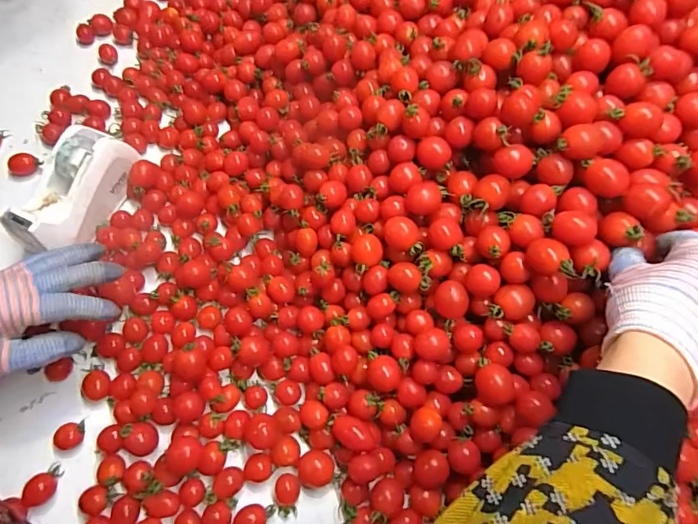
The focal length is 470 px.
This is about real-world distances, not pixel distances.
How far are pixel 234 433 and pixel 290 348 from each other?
0.086 meters

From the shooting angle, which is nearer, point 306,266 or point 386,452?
point 386,452

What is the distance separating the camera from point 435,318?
417 mm

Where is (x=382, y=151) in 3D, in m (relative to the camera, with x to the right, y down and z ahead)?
(0.031, -0.104, 0.437)

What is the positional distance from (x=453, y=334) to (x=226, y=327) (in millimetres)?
203

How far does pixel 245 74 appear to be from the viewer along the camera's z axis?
537 millimetres

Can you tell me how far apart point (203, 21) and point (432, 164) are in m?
0.374

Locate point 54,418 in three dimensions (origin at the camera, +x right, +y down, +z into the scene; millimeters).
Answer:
(-267, 141, 424)

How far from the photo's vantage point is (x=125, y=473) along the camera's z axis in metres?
0.396

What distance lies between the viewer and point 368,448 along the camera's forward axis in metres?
0.396

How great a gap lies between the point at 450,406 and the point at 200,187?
0.333m

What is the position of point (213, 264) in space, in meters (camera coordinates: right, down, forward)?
(-0.136, 0.002, 0.466)

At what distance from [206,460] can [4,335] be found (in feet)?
0.599

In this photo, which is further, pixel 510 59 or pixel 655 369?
pixel 510 59

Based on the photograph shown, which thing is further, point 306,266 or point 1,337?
point 306,266

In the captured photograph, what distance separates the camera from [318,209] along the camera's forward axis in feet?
1.480

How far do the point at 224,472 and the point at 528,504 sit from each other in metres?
0.272

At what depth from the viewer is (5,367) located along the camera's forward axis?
34.6cm

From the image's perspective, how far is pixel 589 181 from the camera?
0.372 metres

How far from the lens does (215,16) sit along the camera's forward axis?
579 mm

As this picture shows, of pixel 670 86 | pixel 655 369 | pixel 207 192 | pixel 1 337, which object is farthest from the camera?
pixel 207 192

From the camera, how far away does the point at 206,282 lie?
1.482 ft

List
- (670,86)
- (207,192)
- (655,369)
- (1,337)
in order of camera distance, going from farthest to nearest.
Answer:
1. (207,192)
2. (670,86)
3. (1,337)
4. (655,369)
